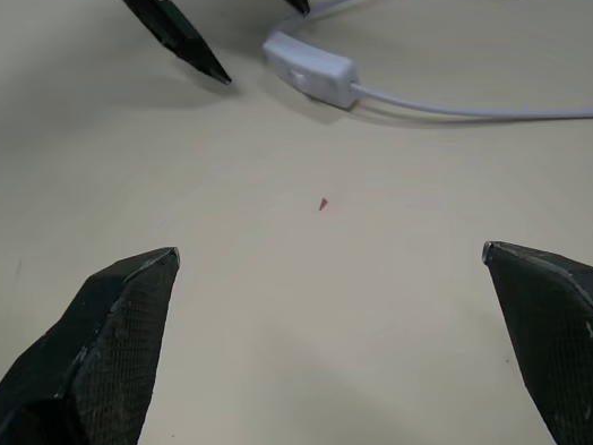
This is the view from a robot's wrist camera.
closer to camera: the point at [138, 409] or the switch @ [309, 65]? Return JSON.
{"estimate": "point at [138, 409]"}
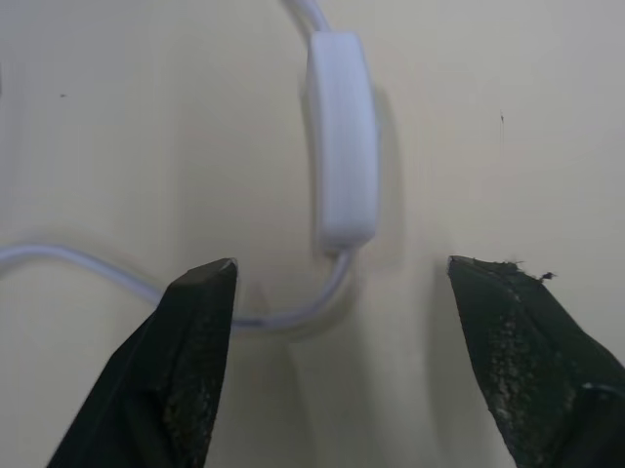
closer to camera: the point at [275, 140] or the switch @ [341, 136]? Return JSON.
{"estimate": "switch @ [341, 136]"}
